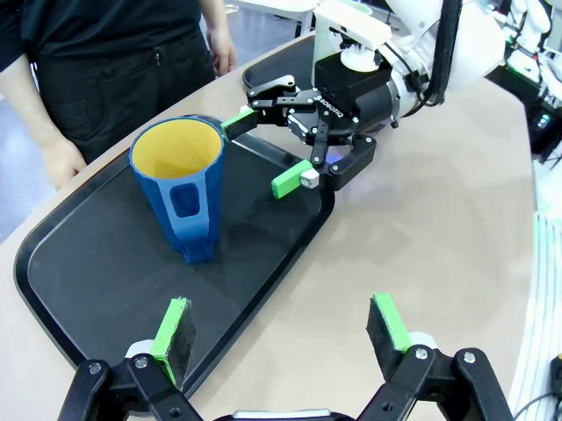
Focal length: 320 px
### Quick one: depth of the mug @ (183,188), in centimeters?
23.2 cm

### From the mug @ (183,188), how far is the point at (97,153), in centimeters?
38.8 cm

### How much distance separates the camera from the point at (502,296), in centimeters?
32.1 cm

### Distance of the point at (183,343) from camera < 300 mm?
yep

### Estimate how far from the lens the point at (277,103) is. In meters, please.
0.316 m

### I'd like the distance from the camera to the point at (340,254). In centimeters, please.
33.9 cm

